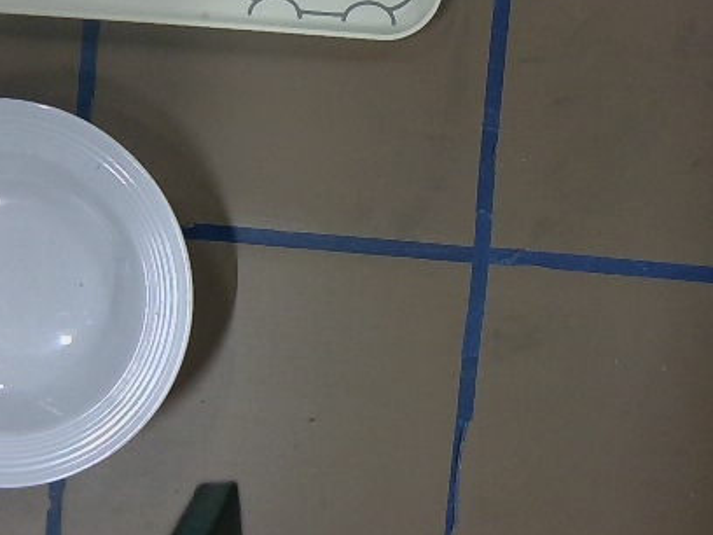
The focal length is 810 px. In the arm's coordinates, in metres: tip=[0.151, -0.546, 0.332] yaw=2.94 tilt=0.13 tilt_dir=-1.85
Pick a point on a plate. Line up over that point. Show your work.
Plate: pixel (28, 294)
Going straight down, the gripper lands at: (440, 307)
Error right in the image: about -0.247 m
Error up in the image: about 0.014 m
Image right, in the arm's axes = (cos(yaw), sin(yaw)) = (cos(2.94), sin(2.94)) = (-0.980, 0.200)
Image up, in the arm's axes = (-sin(yaw), cos(yaw)) = (-0.200, -0.980)
Move = error right * image right + error up * image up = -0.247 * (-0.980, 0.200) + 0.014 * (-0.200, -0.980) = (0.239, -0.063) m
Goal = tip + move = (0.151, -0.546) + (0.239, -0.063) = (0.390, -0.609) m
Length of the move = sqrt(0.239^2 + (-0.063)^2) = 0.247 m
Lined up before the move (within 0.02 m)? 0.247 >= 0.02, so no
